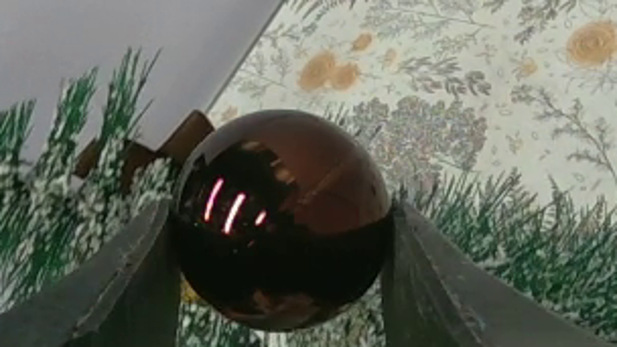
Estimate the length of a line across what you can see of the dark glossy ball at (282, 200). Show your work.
Actual size ≈ 3.6 cm
Endpoints: (282, 110), (282, 331)
Size in pixels = 331 - 110 = 221 px
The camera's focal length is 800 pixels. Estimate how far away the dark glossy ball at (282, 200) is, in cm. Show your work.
Distance from the camera = focal length × actual size / size in pixels = 800 × 3.6 / 221 = 13.0 cm
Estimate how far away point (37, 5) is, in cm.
82.9
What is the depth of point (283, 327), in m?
0.13
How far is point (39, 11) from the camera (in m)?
0.83
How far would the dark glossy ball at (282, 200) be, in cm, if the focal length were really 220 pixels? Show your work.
Distance from the camera = focal length × actual size / size in pixels = 220 × 3.6 / 221 = 3.6 cm
